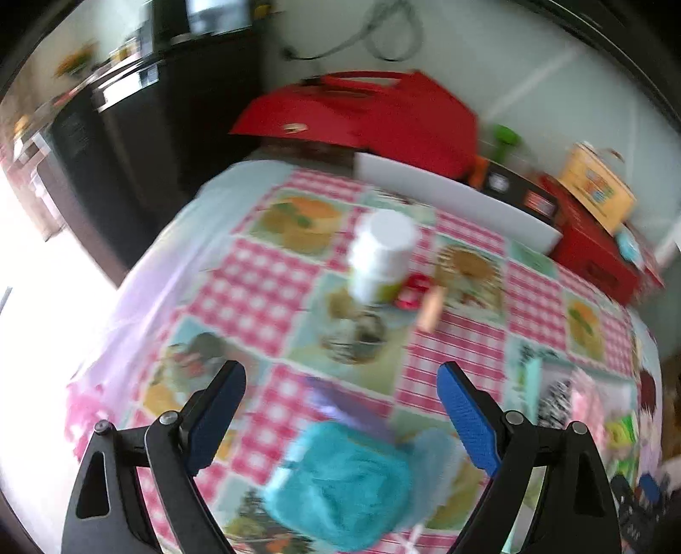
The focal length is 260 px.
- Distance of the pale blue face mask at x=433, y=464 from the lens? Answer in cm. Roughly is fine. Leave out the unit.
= 18
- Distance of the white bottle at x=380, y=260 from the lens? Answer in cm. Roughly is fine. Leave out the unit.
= 22
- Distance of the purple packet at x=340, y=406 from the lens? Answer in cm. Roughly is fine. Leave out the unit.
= 18
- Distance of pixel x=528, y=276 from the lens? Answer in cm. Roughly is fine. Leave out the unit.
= 32
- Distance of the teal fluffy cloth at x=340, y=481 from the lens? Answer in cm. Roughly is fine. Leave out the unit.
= 12
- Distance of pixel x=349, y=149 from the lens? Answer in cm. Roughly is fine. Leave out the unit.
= 54
